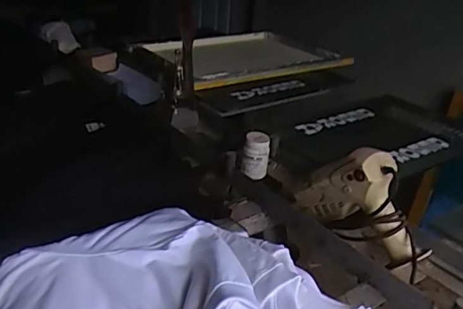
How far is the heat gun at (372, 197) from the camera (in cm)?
94.8
